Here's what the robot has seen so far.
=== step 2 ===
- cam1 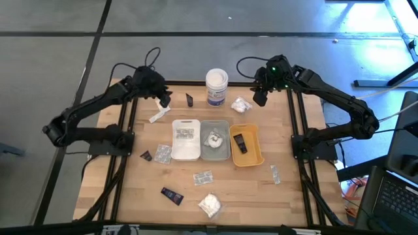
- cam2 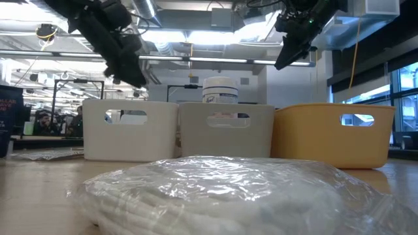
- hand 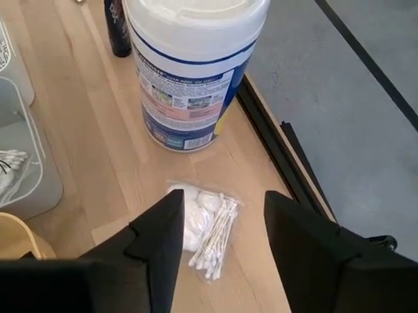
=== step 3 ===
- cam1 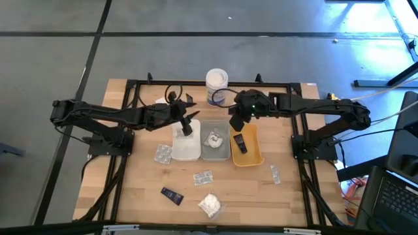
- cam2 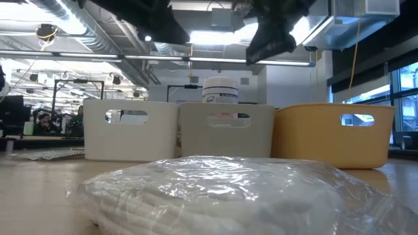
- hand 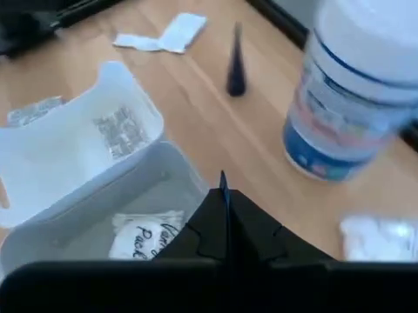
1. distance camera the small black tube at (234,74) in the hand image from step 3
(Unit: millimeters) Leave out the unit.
366
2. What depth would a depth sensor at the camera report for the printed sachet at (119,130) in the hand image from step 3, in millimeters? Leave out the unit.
388
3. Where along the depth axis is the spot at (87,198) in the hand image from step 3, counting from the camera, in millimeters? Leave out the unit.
293
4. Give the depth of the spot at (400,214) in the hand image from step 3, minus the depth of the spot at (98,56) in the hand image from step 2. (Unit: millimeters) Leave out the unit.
-83
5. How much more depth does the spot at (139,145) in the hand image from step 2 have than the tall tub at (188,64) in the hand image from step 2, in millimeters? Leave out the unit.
159
